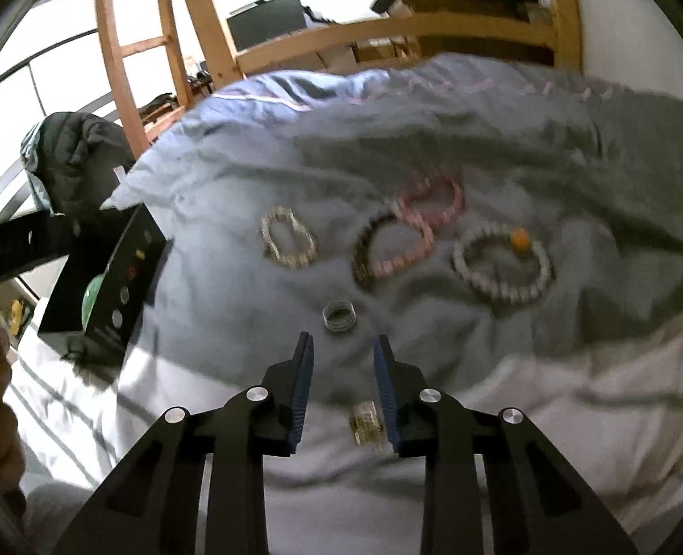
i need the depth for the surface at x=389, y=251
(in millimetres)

202 millimetres

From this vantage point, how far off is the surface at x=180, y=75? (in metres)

0.573 metres

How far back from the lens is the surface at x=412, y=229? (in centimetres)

21.1 centimetres

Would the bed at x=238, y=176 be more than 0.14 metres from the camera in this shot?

yes

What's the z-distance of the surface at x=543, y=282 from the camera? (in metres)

0.145 metres

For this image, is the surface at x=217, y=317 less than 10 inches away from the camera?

yes

